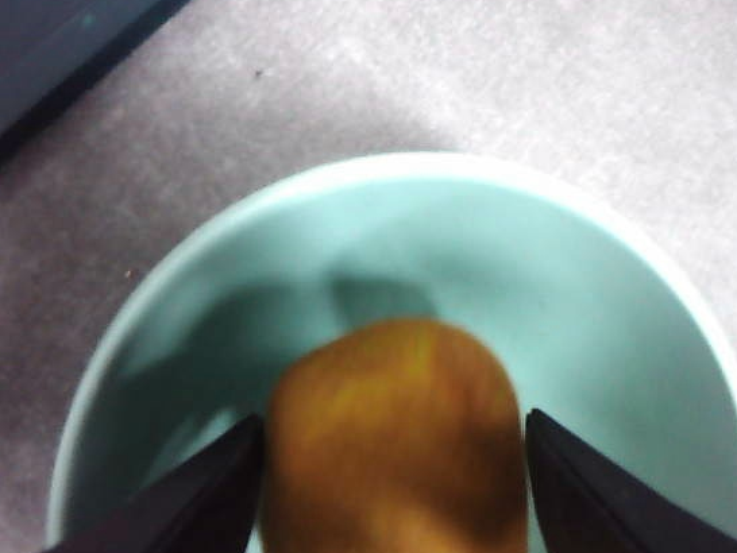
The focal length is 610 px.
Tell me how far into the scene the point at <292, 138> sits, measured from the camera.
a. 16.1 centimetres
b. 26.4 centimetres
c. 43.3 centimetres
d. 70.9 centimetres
a. 16.1 centimetres

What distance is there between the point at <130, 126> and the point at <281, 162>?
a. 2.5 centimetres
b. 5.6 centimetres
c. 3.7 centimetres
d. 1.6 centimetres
c. 3.7 centimetres

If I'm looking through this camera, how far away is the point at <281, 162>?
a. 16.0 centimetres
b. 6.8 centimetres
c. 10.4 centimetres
a. 16.0 centimetres

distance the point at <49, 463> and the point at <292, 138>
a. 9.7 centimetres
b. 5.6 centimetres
a. 9.7 centimetres

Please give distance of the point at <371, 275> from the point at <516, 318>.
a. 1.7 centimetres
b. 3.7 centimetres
b. 3.7 centimetres

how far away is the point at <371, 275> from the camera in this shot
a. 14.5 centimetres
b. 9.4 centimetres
a. 14.5 centimetres

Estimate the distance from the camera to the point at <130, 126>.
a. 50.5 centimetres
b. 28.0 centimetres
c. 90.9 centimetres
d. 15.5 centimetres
d. 15.5 centimetres

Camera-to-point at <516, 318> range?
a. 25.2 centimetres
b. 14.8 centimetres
b. 14.8 centimetres

